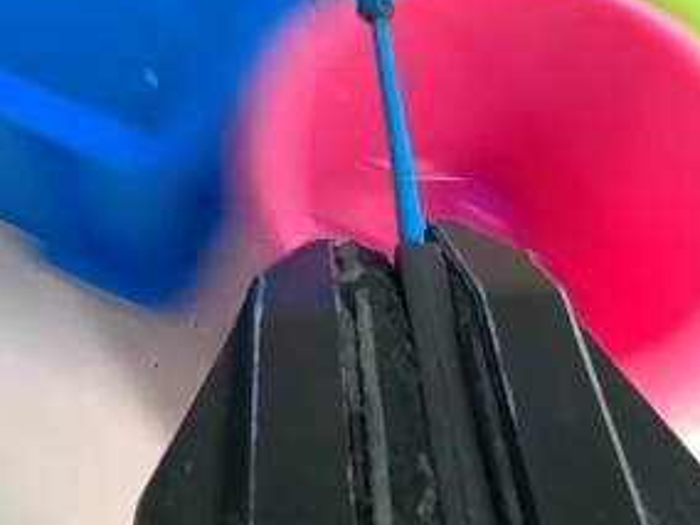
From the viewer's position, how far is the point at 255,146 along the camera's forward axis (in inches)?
7.69

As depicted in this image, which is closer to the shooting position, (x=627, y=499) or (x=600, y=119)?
(x=627, y=499)

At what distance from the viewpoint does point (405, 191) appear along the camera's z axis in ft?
0.44

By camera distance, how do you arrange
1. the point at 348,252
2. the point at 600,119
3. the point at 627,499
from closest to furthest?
1. the point at 627,499
2. the point at 348,252
3. the point at 600,119

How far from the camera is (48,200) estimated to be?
247 mm

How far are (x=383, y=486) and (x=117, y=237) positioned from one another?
0.19 meters

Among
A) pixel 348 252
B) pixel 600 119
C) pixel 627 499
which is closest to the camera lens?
pixel 627 499

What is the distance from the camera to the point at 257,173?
19.3cm

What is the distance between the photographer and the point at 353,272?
0.265 feet

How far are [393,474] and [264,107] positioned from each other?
14.3 centimetres

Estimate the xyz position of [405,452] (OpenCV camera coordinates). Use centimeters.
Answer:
(0.4, 1.2, 6.6)

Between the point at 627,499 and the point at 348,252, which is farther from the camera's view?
the point at 348,252

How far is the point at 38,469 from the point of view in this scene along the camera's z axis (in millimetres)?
246

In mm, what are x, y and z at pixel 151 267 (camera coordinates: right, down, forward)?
(-52, 1, 252)

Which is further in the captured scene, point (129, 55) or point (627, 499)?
point (129, 55)

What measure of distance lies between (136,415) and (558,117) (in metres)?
0.13

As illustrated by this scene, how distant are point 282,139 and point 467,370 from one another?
130 millimetres

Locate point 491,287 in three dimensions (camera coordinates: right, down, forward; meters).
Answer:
(0.011, 0.002, 0.075)

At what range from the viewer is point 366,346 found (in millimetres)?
73

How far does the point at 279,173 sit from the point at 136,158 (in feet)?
0.14

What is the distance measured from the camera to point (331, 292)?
77mm

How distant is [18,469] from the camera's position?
24.5 centimetres
